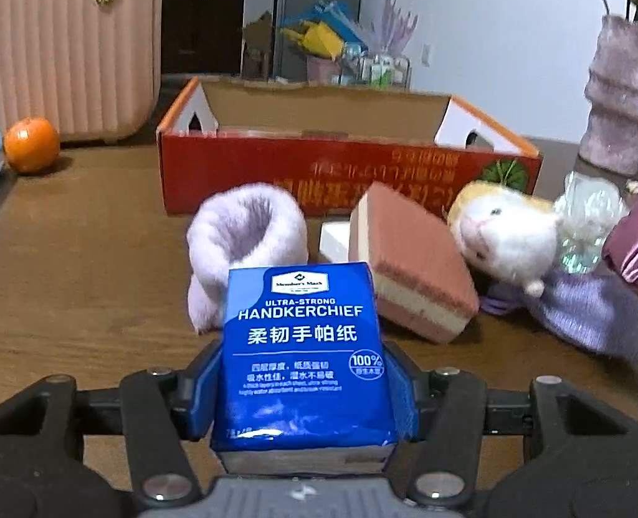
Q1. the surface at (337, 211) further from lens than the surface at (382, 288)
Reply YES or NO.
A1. YES

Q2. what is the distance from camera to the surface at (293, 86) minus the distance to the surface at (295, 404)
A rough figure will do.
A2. approximately 41 cm

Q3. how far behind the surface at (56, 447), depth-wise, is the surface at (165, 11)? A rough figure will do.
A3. approximately 394 cm

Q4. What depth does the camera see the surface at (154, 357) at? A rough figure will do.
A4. approximately 24 cm

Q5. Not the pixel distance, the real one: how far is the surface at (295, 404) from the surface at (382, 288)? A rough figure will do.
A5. approximately 13 cm

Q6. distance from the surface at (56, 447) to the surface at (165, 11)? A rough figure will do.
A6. approximately 489 cm

